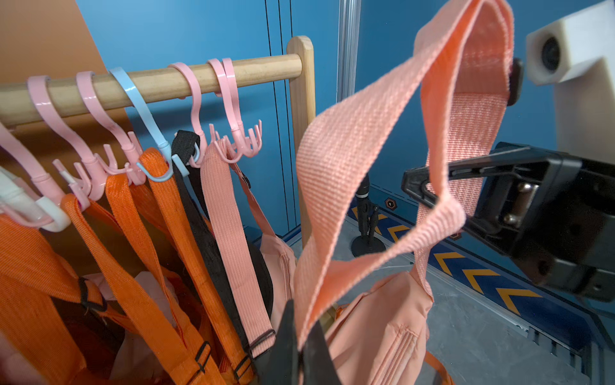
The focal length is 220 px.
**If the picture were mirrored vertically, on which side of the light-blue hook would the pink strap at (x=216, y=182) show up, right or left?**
Right

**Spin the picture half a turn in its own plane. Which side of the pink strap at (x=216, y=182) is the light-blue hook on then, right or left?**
Right

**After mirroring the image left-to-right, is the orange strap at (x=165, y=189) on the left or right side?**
Right

